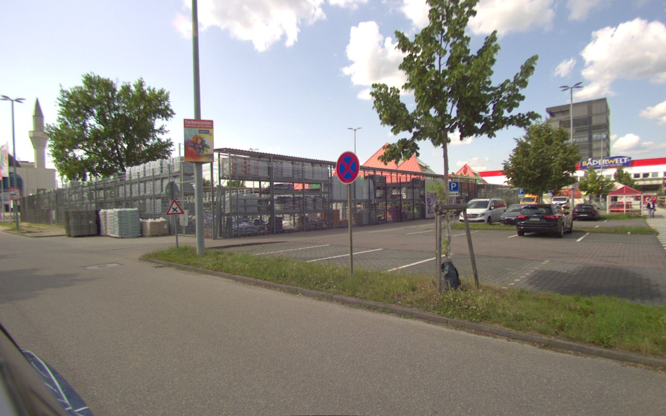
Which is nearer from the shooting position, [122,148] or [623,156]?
[122,148]

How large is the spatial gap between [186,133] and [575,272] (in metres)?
10.3

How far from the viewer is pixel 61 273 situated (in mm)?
8772

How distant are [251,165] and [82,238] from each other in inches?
460

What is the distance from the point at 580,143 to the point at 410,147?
18.0 metres

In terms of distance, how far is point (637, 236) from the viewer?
15.0 metres

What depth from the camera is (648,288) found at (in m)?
5.92

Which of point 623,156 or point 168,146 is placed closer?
point 168,146

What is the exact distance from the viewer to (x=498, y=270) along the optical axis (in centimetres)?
785

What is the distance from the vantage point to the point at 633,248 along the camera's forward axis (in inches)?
446

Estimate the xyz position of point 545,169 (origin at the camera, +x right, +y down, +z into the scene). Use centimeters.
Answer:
(1196, -199, 1900)

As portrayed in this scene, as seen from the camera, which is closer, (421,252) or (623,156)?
(421,252)

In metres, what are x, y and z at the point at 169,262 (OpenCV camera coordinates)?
(-4.37, 1.50, 9.58)

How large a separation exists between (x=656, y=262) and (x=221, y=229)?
58.3 feet

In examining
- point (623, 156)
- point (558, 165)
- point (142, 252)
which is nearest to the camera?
point (142, 252)

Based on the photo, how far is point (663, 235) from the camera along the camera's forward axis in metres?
15.2

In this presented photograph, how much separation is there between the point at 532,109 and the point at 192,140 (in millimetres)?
8585

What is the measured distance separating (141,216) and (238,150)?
10025mm

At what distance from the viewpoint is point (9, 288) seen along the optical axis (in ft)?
23.2

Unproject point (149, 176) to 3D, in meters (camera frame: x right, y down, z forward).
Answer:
(-12.46, -2.02, 24.20)

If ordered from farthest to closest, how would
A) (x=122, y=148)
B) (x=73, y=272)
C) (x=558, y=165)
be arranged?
(x=122, y=148)
(x=558, y=165)
(x=73, y=272)

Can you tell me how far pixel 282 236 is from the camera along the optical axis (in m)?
19.2

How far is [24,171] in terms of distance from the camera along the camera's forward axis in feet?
256
